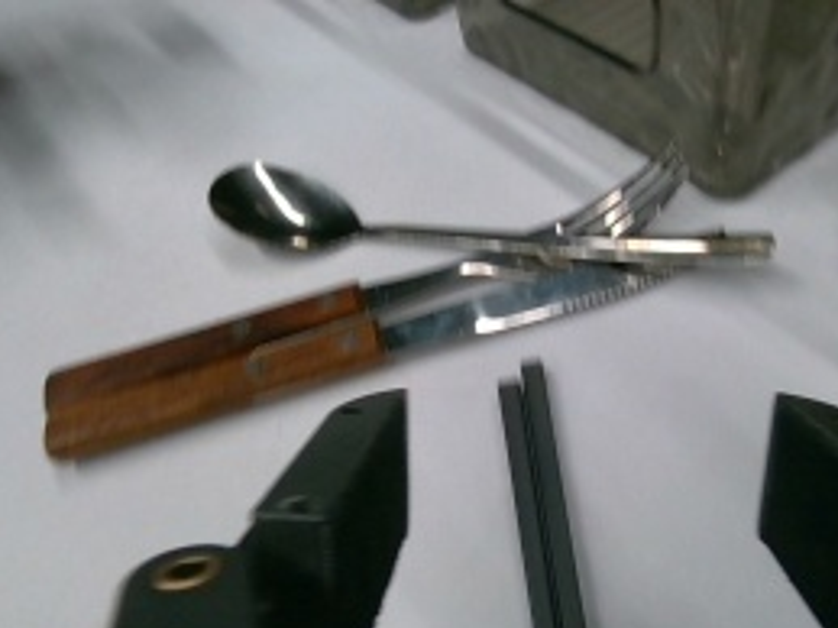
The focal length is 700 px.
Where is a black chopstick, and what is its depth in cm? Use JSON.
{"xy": [525, 399], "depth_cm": 18.9}
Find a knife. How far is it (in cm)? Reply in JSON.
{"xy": [153, 406], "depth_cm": 19.5}
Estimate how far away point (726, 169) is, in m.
0.214
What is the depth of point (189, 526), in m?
0.185
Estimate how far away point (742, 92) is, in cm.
19.3
